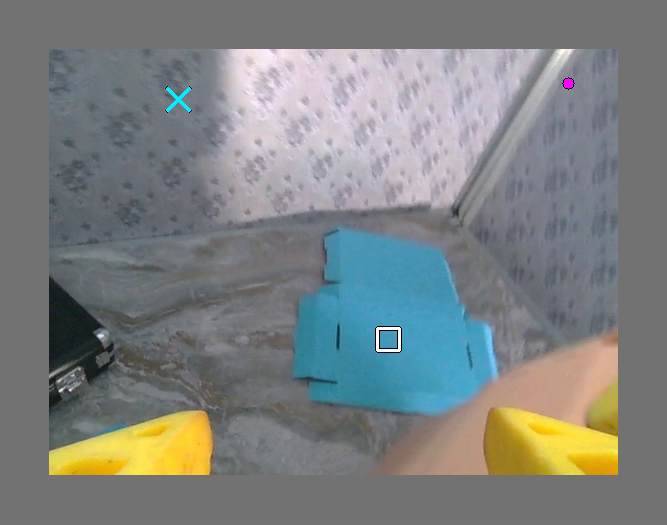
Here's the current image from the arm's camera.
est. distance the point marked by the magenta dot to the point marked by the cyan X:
63.2 centimetres
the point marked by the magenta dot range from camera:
71.1 centimetres
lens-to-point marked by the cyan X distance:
51.3 centimetres
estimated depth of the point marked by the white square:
57.3 centimetres
